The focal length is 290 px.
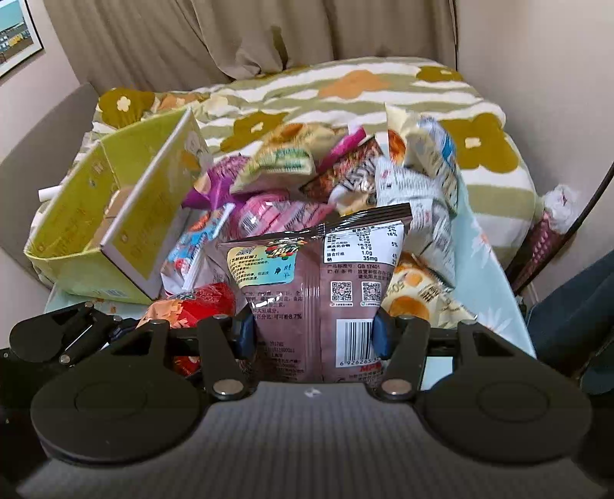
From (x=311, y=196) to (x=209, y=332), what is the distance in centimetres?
27.6

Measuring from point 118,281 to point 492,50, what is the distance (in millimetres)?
1348

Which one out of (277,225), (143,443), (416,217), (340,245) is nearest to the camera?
(143,443)

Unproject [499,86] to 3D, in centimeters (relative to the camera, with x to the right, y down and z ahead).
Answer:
(75.3, -60.3, 83.7)

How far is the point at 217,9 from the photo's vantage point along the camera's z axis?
97.7cm

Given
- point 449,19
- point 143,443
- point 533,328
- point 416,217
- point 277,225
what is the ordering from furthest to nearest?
point 449,19 > point 533,328 > point 277,225 > point 416,217 > point 143,443

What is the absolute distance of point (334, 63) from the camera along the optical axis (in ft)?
3.79

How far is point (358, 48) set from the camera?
1.23 meters

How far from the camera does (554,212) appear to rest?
0.60 m

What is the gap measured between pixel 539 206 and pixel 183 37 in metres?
1.70

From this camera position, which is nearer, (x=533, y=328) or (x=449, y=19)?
(x=533, y=328)

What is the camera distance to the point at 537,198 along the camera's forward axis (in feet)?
1.98

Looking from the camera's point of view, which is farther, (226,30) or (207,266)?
(226,30)

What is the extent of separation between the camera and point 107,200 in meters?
0.48

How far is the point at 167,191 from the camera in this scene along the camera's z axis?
36.3 cm

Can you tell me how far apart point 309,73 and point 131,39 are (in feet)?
3.52

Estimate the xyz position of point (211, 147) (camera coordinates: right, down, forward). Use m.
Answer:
(-0.344, -0.313, 0.919)

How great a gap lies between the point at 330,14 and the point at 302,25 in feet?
0.53

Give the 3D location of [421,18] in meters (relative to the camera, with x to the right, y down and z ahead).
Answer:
(0.548, -1.088, 1.029)

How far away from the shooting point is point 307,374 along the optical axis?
110 mm

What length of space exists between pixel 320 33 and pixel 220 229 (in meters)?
1.33

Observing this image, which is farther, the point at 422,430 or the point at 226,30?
the point at 226,30

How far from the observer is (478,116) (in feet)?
2.26
